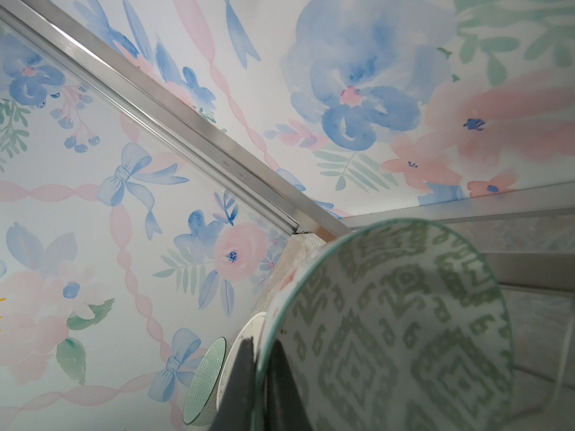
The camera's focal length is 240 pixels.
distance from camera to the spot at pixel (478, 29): 15.9 cm
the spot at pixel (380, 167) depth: 29.7 cm
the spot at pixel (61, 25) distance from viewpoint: 10.9 cm
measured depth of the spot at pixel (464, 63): 17.7 cm
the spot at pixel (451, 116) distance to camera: 20.9 cm
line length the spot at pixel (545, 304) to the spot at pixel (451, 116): 13.4 cm
